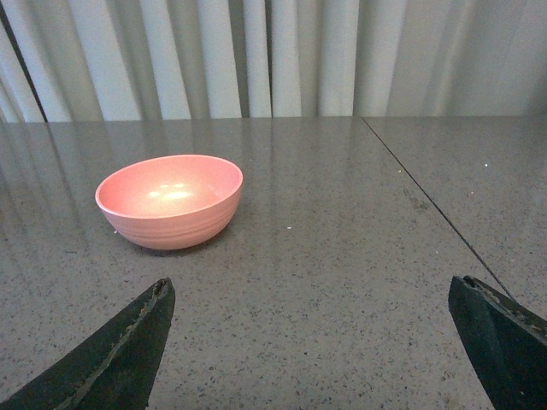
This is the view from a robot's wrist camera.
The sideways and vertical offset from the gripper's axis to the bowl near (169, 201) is 12.8 cm left and 11.7 cm down.
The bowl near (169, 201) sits 31.6 cm from the gripper's fingertips.
